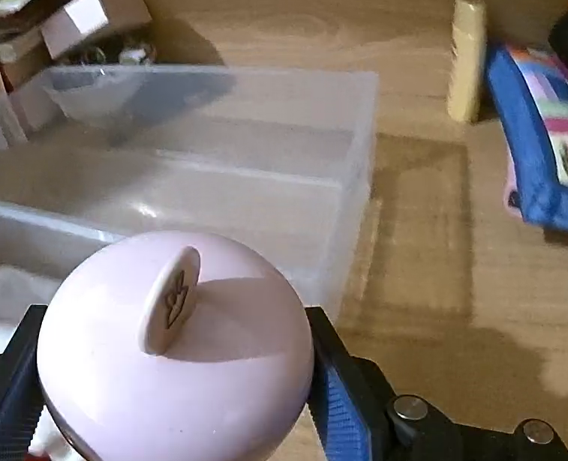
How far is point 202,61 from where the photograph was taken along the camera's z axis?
1.334 feet

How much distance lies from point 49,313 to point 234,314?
4.0cm

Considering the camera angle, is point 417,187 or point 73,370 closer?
point 73,370

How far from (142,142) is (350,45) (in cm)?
19.6

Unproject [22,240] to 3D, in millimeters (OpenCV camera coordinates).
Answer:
(-127, 6, 201)

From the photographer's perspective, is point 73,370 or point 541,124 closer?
point 73,370

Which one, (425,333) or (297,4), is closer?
(425,333)

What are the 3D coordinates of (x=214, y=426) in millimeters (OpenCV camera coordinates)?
(-11, 36, 80)

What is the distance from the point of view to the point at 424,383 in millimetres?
203

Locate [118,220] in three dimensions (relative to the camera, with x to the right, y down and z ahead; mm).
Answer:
(-107, -6, 288)

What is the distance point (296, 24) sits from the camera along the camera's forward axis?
371mm

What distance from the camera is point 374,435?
0.08 metres

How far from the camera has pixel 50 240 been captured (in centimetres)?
19.0

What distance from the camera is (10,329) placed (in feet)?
0.53

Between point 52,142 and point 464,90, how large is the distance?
0.34 m

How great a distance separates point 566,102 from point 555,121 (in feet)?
0.09

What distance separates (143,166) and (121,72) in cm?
7.3

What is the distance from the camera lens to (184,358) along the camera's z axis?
0.08 m

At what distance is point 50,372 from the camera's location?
0.08 meters

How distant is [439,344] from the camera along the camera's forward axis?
0.22m

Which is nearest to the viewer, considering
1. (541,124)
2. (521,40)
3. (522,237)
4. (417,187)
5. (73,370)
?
(73,370)

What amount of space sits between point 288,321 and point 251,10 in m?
0.34

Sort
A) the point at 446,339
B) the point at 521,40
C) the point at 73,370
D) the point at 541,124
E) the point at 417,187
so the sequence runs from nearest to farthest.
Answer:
the point at 73,370 < the point at 446,339 < the point at 541,124 < the point at 417,187 < the point at 521,40
